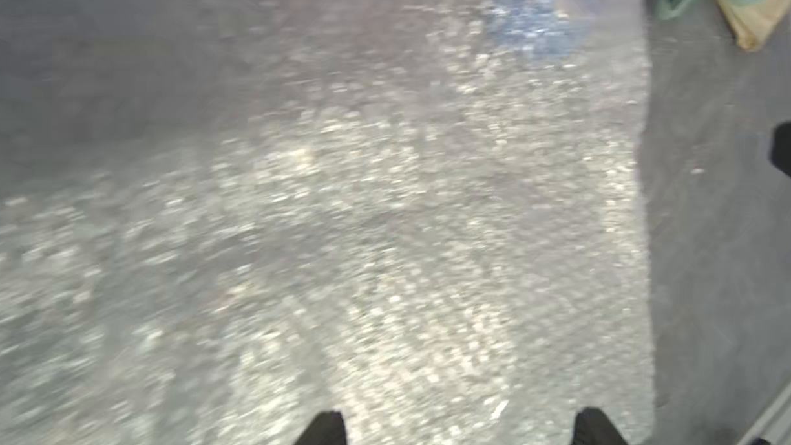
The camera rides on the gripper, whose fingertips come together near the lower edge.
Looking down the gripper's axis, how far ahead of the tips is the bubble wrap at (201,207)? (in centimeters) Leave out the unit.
9.9

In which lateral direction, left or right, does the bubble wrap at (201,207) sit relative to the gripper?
left

